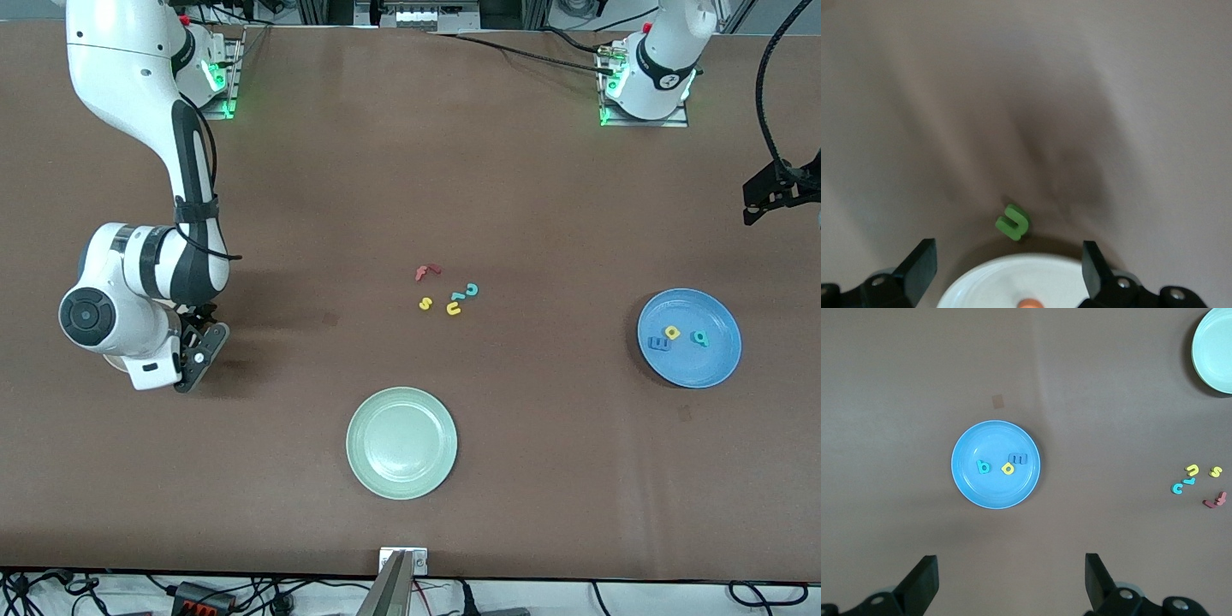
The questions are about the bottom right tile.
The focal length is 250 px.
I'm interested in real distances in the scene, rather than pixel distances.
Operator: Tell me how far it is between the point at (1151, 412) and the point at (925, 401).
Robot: Approx. 514 millimetres
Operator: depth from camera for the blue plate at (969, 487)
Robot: Approx. 571 millimetres
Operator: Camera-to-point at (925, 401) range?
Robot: Approx. 565 millimetres
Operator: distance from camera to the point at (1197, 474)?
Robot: Approx. 573 millimetres
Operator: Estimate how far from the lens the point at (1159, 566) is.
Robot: Approx. 594 millimetres
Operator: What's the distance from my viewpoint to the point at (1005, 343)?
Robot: Approx. 551 millimetres
